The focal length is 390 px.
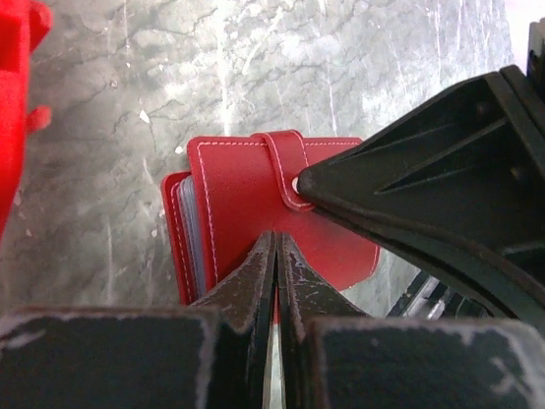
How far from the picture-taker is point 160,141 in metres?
0.145

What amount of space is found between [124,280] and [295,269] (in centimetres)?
6.7

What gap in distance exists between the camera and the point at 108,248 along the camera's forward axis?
0.431ft

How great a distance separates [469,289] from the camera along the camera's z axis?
0.392 ft

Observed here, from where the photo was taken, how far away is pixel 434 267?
12.7 centimetres

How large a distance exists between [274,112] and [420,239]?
9.9cm

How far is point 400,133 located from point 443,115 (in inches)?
0.62

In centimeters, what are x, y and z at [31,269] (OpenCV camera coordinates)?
(-7.2, 2.0, 11.6)

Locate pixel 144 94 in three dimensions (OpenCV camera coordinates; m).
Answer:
(-0.047, -0.040, 0.141)

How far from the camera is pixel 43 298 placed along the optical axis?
4.65 inches

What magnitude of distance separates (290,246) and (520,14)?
1.817 feet

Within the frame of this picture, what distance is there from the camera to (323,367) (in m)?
0.031

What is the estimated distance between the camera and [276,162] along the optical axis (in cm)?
15.6

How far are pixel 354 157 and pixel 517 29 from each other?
49.6 centimetres

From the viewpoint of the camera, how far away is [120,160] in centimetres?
13.5

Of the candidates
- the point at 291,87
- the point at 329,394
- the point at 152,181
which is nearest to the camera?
the point at 329,394

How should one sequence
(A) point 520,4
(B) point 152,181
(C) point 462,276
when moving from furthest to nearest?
(A) point 520,4 > (B) point 152,181 > (C) point 462,276

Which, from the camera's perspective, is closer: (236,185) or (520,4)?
(236,185)

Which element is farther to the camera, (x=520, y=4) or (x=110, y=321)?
(x=520, y=4)

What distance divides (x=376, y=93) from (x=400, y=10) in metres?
0.080

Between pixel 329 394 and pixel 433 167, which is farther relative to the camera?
pixel 433 167

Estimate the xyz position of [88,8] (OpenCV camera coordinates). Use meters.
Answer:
(-0.062, -0.066, 0.128)

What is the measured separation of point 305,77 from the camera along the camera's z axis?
0.202 meters
